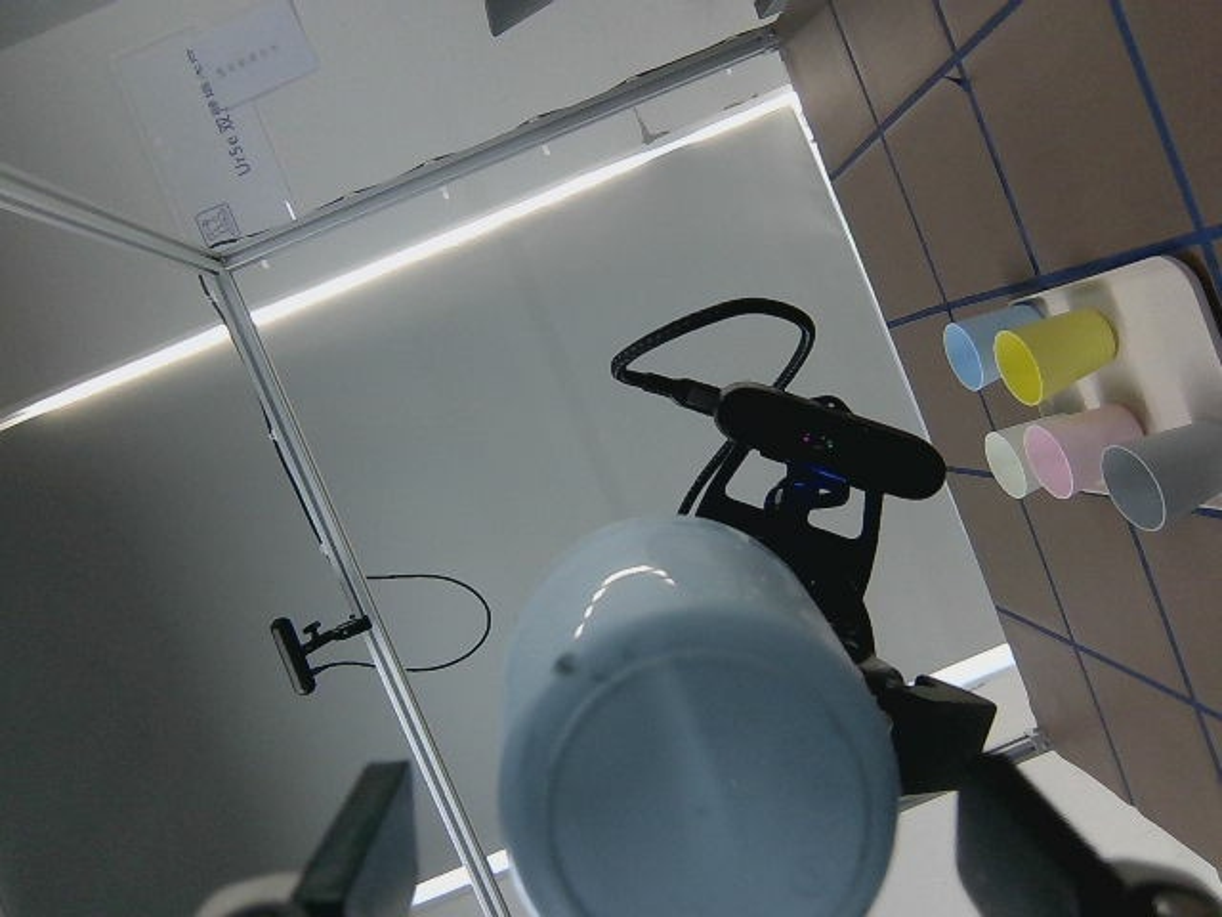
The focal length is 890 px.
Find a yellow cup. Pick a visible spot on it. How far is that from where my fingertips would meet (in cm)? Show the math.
Where the fingertips would meet: at (680, 778), depth ≈ 16.0 cm
Yellow cup: at (1045, 354), depth ≈ 80.7 cm
Ahead = object depth − fingertip depth = 80.7 − 16.0 = 64.7 cm
Right of the fingertips ≈ 38.0 cm
Down from the fingertips ≈ -15.3 cm
Straight-line distance = √(ahead² + right² + down²) = √(64.7² + 38.0² + (-15.3)²) = 76.6 cm
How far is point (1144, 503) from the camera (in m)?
0.753
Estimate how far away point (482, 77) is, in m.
2.576
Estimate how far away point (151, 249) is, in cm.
115.6
